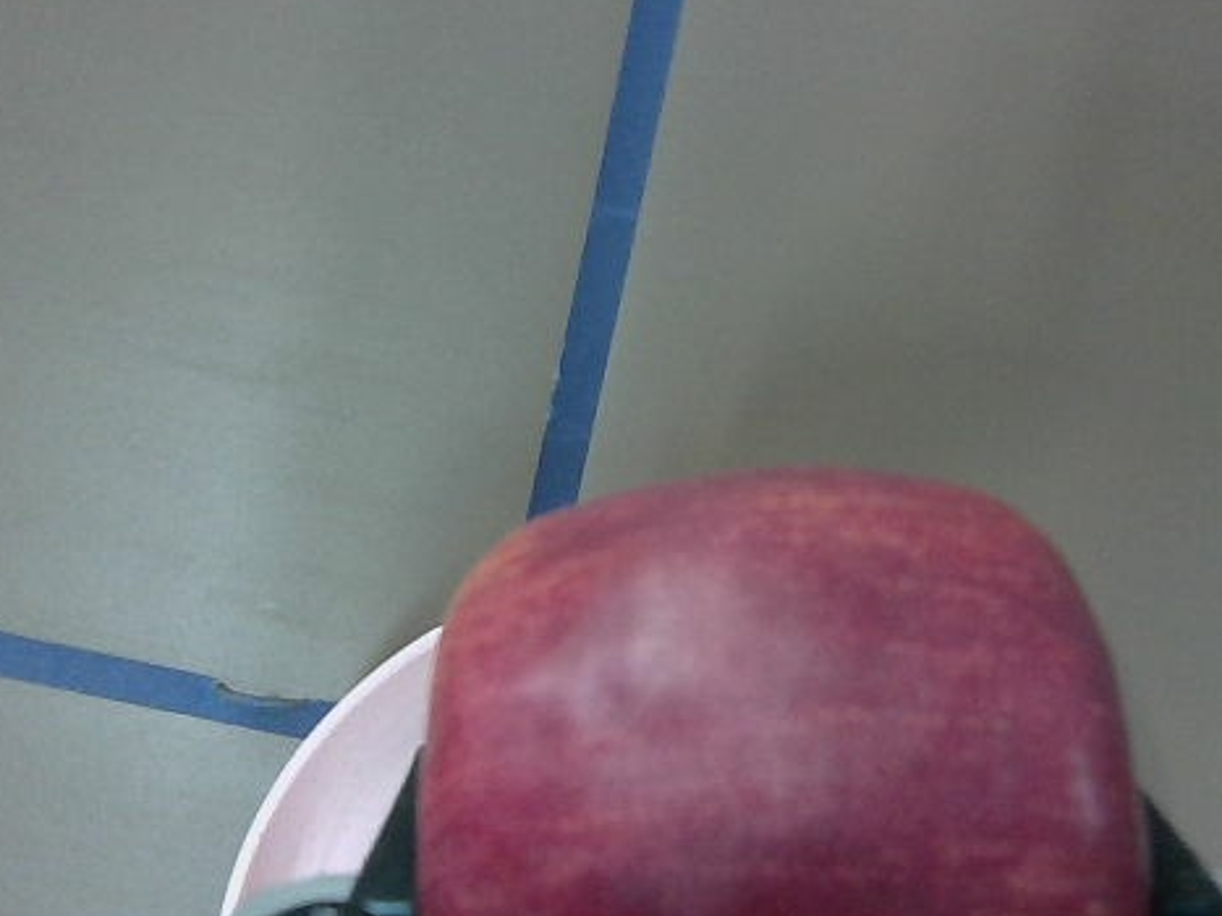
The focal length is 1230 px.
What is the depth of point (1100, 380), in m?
0.261
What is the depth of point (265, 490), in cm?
26.2
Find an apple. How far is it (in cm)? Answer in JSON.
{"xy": [783, 823], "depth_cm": 10.5}
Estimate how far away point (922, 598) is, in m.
0.115
